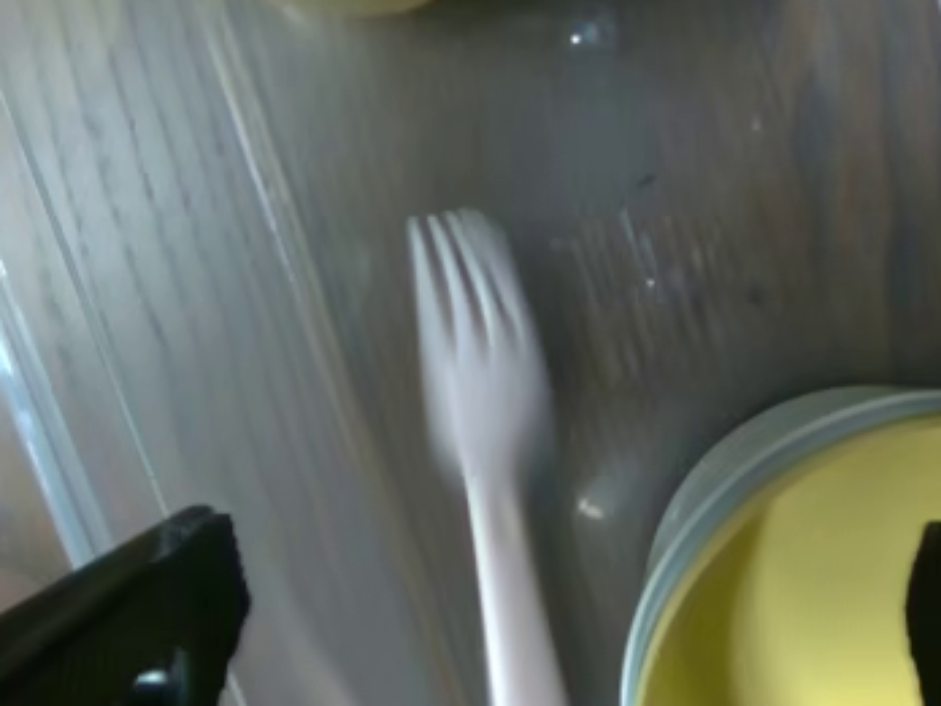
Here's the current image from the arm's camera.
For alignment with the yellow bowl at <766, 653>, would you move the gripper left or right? right
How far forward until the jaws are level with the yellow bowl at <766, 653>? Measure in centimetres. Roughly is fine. roughly 8 centimetres
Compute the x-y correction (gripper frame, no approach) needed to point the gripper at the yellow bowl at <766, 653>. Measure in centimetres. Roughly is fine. right 5 centimetres; down 10 centimetres
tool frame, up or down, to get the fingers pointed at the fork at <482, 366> down
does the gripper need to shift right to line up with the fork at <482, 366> no
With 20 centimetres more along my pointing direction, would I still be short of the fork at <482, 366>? no
